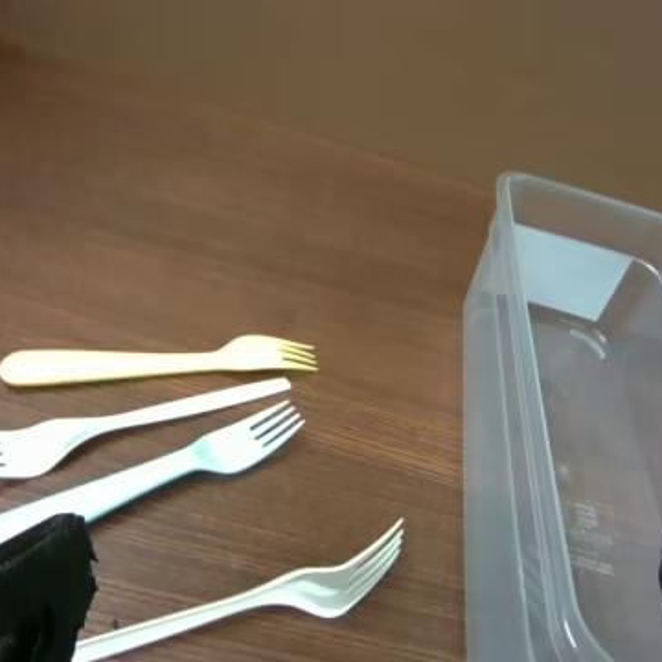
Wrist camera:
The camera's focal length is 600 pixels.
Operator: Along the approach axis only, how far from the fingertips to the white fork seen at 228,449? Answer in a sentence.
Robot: Measured along the approach axis, the fingertips are short of the white fork seen at 228,449 by 0.161 meters.
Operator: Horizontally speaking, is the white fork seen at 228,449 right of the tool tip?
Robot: nope
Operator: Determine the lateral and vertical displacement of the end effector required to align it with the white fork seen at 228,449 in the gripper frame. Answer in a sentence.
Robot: To line the gripper up with the white fork seen at 228,449 in its own frame, it should move 0.072 meters left and 0.104 meters down.
